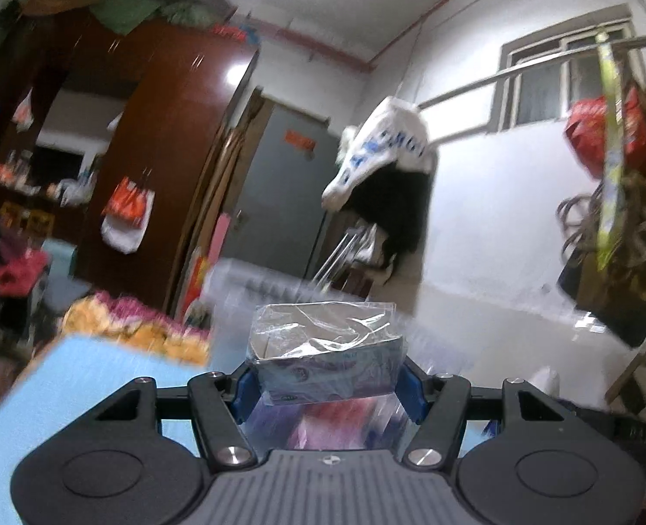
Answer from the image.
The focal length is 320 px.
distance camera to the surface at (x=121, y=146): 195.5cm
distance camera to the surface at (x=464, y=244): 116.3cm
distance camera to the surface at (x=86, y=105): 219.4cm
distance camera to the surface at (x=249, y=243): 268.1cm
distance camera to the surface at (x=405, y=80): 213.2cm
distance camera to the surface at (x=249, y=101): 273.2cm
